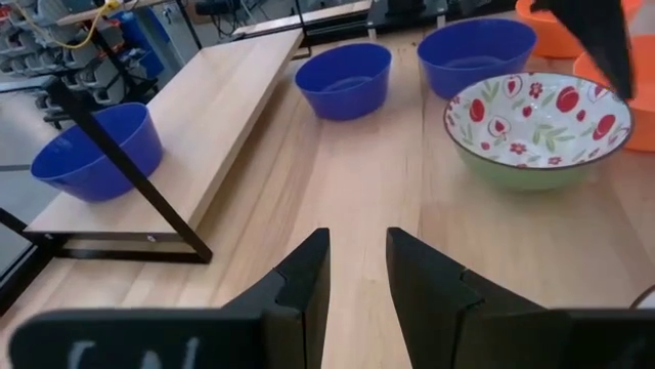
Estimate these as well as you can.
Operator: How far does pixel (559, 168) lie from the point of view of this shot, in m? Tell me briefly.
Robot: Relative to the camera, pixel (559, 168) sits at a depth of 0.209 m.
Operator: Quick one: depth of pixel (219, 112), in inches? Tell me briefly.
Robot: Measured from the camera, pixel (219, 112) is 15.8 in away.
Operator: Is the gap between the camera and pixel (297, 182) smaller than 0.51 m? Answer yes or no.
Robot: yes
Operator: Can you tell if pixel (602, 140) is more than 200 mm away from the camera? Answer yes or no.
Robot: yes
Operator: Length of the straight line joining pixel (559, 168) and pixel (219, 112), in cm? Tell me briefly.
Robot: The Euclidean distance from pixel (559, 168) to pixel (219, 112) measures 34.9 cm.
